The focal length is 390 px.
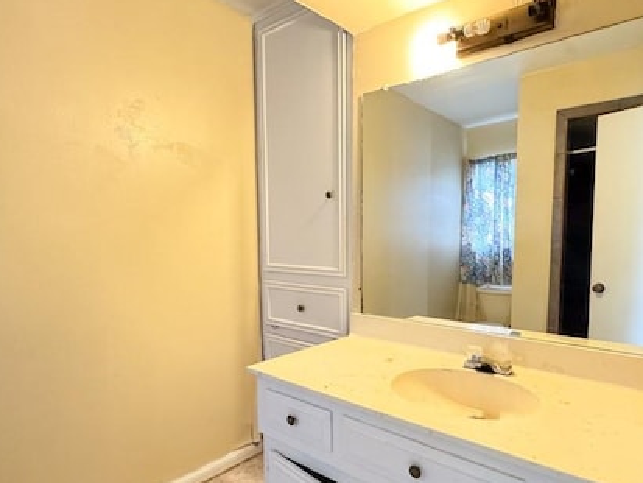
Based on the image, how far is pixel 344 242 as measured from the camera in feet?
5.67

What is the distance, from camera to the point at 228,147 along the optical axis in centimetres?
204

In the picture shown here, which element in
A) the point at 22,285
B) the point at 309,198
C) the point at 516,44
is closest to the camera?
the point at 516,44

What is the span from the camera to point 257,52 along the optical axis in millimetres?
2114

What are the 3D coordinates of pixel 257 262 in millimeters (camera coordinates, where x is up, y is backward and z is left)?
(-125, -2173, 325)

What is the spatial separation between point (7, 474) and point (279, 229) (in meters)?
1.38

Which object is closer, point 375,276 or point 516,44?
point 516,44

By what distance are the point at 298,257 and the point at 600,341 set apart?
1.31 meters

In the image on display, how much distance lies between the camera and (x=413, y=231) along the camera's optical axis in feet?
5.16

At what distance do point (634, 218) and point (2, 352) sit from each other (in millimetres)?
2089

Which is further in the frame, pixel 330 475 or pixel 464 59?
pixel 464 59

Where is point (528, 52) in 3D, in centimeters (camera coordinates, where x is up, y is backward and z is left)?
(59, -121, -67)

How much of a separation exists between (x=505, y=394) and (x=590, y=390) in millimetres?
228

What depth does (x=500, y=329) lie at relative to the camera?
1276mm

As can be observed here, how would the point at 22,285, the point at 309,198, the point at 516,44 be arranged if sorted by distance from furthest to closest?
the point at 309,198 → the point at 22,285 → the point at 516,44

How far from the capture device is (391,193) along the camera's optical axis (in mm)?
1635

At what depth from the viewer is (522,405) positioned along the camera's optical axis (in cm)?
103

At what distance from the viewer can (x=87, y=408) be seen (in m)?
1.63

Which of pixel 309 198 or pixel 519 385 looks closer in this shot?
pixel 519 385

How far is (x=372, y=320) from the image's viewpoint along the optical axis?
1618mm

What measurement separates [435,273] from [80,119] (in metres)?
1.48

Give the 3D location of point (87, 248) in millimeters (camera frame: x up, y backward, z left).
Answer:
(-37, -1636, 891)

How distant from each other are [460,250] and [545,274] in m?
0.31
